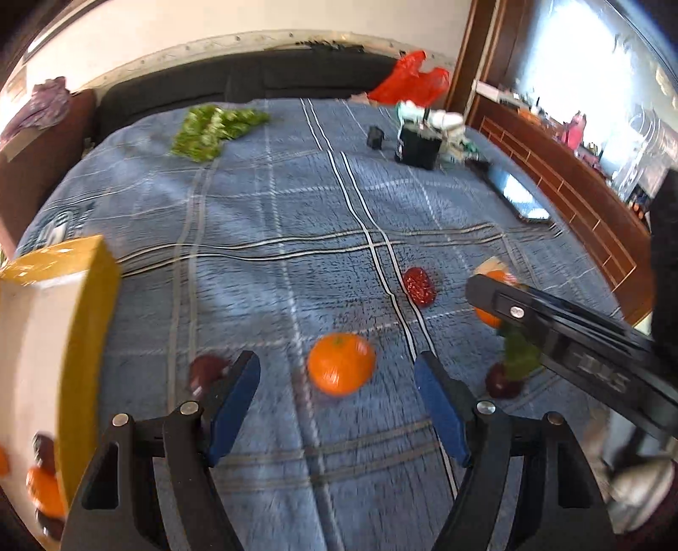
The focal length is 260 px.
**Question:** Along the viewing direction, how far away is pixel <470, 344>?
**Answer:** 16.6 centimeters.

**Question:** Which is farther out, pixel <261, 274> or pixel <259, 460>?
**Answer:** Pixel <261, 274>.

**Question:** How far does the camera sit from pixel <212, 215>?
**Answer:** 20.7 centimeters.

**Question:** In this picture, how far from the camera is pixel <511, 335>?
**Answer:** 12.6 centimeters.

**Question:** Pixel <259, 460> from pixel <134, 201>, distance?
**Answer:** 28.2 centimeters.

**Question:** please estimate depth for pixel <134, 201>
**Answer:** 21.3 centimeters.

**Question:** distance camera pixel <270, 295>
**Answer:** 16.9 centimeters.

**Question:** How far is pixel <270, 295> away from pixel <261, 274>?
**Answer:** 1.9 centimeters.

